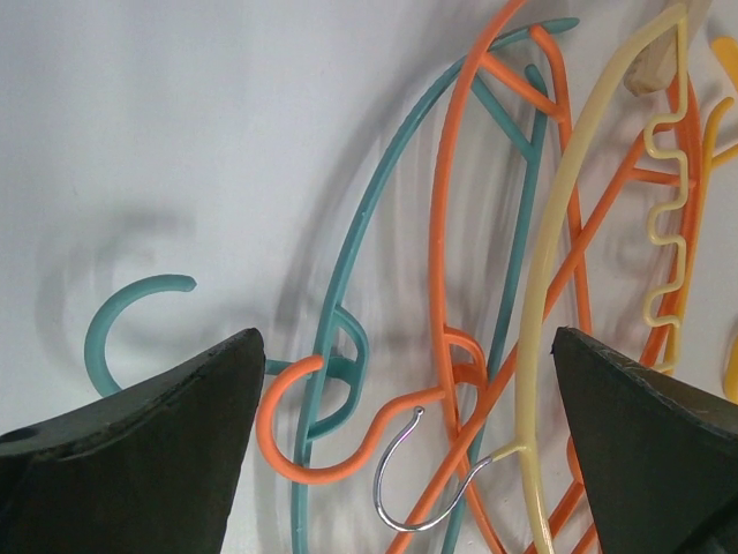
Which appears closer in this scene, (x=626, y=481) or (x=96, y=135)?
(x=626, y=481)

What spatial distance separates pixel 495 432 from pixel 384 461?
67mm

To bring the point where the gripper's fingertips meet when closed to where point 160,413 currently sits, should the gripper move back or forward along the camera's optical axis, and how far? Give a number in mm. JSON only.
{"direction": "back", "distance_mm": 56}

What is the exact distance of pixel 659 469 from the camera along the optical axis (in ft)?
0.27

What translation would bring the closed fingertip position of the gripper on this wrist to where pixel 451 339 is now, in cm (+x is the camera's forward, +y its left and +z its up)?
(8.8, -2.8, -1.2)

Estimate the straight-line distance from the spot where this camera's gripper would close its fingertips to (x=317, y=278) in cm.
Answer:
9.8

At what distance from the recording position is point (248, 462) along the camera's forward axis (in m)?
0.24

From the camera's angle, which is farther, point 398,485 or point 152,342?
point 398,485

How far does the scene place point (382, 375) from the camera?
0.25 meters

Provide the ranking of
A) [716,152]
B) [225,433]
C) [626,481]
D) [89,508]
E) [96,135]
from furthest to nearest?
[716,152] > [96,135] > [225,433] > [626,481] > [89,508]

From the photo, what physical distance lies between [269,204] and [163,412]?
14.6 centimetres

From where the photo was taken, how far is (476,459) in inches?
10.37

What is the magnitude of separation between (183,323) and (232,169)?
0.233 feet

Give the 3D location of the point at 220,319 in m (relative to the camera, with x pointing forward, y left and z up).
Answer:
(0.229, 0.066, -0.019)

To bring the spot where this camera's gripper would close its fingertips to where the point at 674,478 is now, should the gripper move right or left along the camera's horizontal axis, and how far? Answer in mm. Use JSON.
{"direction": "right", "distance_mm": 38}

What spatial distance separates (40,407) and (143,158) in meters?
0.11

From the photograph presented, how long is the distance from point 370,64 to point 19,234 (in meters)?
0.16

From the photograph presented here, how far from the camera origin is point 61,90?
202mm

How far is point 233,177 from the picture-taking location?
223 mm

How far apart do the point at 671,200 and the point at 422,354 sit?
0.607 ft

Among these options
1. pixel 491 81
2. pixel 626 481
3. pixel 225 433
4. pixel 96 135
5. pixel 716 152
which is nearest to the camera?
pixel 626 481

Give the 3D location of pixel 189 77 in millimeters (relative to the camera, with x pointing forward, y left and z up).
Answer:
(214, 74, 83)

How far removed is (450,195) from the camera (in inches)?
9.87

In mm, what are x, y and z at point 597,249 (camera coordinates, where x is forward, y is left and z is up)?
(280, -135, 16)

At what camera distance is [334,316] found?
224mm

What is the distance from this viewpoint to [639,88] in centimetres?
26.5
